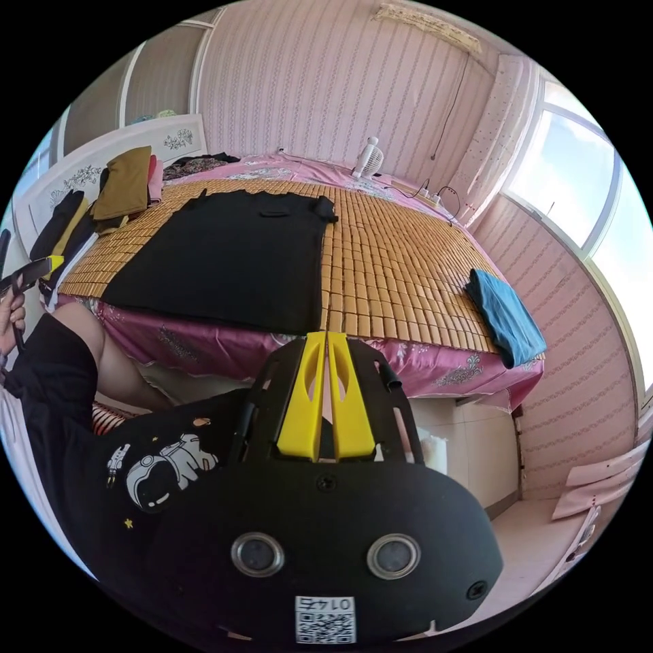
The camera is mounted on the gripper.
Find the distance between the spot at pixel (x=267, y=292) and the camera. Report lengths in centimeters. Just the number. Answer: 31.0
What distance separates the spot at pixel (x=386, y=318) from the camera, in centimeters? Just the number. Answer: 32.5
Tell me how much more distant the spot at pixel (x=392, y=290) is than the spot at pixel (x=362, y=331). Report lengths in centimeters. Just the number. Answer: 7.2
